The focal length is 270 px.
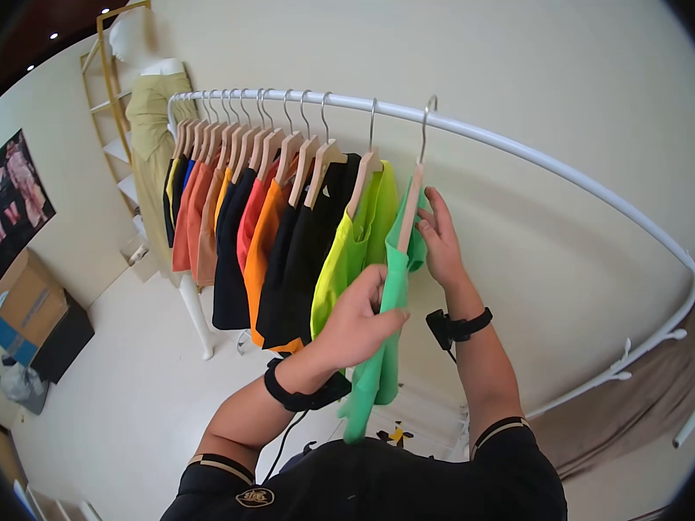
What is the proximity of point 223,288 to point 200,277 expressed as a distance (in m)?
0.10

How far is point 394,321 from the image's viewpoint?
0.24 m

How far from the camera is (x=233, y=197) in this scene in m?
0.43

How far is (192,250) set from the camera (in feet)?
1.67

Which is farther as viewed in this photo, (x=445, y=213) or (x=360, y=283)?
(x=445, y=213)

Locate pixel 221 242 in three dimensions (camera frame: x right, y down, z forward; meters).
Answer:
(-0.214, -0.031, 0.419)

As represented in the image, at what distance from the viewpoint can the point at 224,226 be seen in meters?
0.41

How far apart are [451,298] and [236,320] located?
42.8 centimetres

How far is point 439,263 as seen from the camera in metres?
0.38

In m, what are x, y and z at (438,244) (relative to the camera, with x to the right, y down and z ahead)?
(0.130, -0.023, 0.368)

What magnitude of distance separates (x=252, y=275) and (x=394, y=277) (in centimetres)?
25.6

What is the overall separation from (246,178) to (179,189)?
24.2 cm

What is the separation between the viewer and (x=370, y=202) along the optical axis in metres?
0.50

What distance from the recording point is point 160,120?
2.549 feet

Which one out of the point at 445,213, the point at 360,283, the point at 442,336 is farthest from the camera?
the point at 442,336

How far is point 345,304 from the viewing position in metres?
0.27

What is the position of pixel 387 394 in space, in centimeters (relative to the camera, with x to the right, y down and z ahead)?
(6.6, 21.9, 39.6)

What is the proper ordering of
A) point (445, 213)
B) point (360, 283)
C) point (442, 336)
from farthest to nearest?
point (442, 336)
point (445, 213)
point (360, 283)

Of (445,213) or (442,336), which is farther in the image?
(442,336)

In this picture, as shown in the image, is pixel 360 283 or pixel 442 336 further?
pixel 442 336

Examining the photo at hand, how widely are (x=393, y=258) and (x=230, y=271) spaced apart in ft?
1.03

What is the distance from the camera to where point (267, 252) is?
41.1 centimetres

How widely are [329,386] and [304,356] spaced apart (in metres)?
0.07
